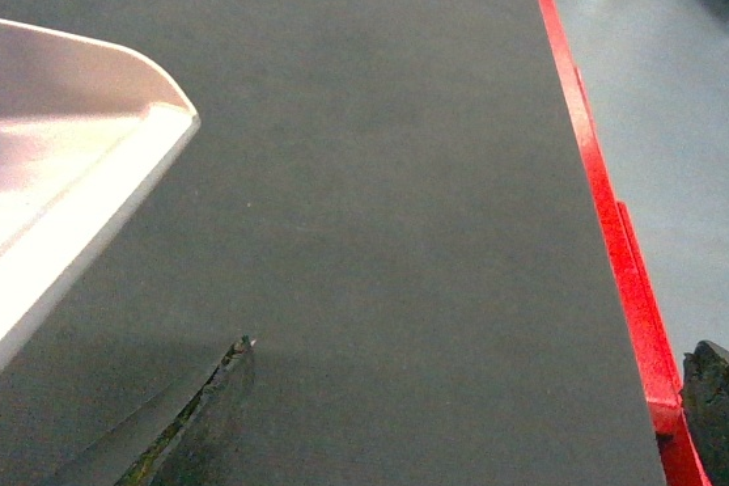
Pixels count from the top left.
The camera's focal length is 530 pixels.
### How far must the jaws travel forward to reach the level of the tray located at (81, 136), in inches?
5.7 inches

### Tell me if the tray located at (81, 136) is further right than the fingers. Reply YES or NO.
NO

